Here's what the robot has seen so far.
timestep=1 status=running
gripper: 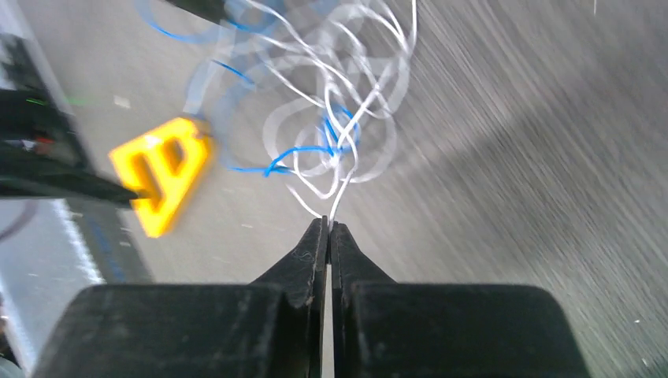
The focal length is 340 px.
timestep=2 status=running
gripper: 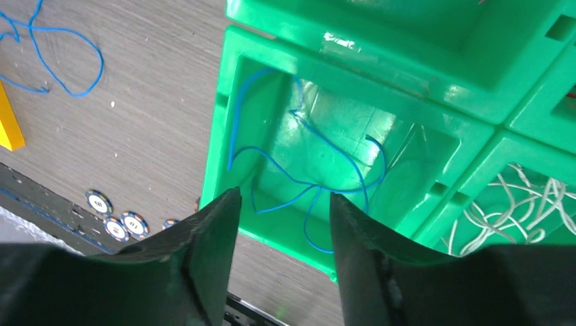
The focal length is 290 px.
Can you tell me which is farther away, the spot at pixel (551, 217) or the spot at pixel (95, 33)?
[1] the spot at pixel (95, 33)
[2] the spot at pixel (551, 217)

[1]

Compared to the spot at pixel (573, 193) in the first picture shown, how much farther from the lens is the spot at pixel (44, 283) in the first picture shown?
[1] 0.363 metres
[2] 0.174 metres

[1]

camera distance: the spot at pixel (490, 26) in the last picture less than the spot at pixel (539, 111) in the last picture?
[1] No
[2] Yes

[1]

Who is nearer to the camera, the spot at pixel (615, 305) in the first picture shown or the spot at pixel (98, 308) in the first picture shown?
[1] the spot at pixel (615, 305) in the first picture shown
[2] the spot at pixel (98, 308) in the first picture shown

[2]

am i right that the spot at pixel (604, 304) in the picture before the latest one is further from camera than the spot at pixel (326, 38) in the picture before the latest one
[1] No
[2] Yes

[1]

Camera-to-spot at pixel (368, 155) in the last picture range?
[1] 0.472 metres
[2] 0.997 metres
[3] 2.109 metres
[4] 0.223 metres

[4]

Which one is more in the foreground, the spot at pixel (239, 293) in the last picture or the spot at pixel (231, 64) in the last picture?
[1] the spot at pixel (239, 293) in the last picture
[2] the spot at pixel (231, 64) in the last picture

[2]

